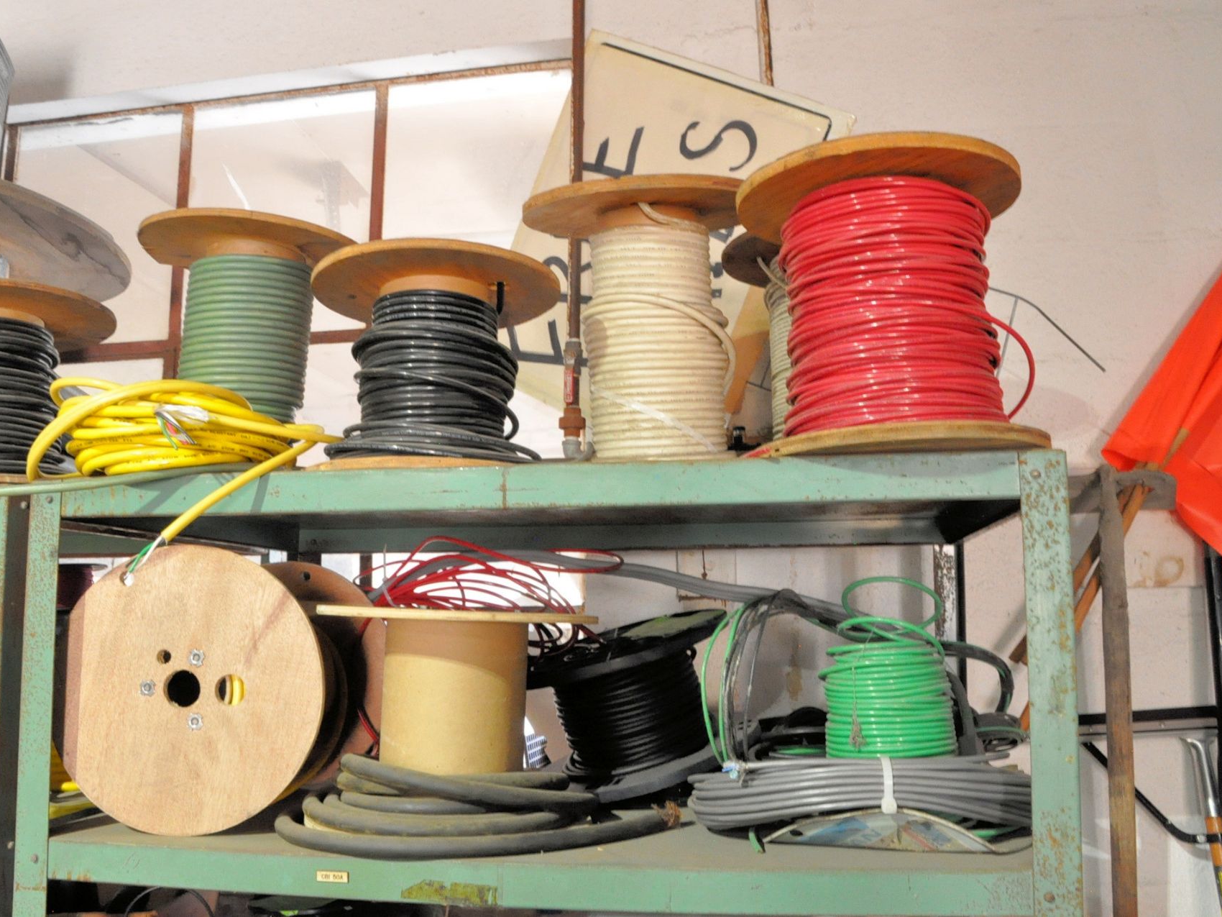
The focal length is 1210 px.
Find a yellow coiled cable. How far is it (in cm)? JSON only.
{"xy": [167, 436], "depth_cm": 136.0}
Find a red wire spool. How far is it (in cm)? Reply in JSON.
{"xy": [890, 306], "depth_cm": 123.9}
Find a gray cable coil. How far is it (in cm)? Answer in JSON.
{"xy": [862, 789], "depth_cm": 131.5}
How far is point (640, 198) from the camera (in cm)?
147.8
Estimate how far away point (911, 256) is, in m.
1.246
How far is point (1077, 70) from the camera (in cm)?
203.9
